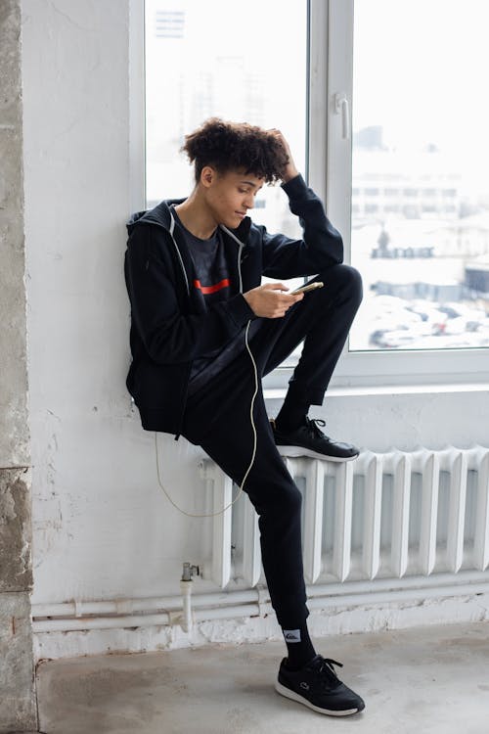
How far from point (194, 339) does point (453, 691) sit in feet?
3.75

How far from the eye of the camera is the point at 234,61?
2.54 meters

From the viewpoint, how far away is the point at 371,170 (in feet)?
8.84

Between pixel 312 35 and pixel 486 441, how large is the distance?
130 centimetres

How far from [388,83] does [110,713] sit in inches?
75.0

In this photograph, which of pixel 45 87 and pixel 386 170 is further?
pixel 386 170

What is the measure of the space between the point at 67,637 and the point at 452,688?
104 cm

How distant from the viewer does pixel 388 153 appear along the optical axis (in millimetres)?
2703

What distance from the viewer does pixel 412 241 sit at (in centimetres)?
276

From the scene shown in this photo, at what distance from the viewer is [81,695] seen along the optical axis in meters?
2.28

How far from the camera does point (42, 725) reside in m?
2.13

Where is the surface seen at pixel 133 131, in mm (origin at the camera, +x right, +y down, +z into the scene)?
(-302, -640, 2453)

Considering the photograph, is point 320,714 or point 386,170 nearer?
point 320,714

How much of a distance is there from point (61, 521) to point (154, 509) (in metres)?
0.26

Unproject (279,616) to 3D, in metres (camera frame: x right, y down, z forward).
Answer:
(0.09, 0.63, 2.27)

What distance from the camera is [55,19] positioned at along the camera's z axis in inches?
90.0

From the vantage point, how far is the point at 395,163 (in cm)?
271

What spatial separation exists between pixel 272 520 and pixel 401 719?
22.6 inches

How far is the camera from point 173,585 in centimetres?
256

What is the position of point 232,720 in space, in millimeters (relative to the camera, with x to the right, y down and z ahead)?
(-30, 855, 2180)
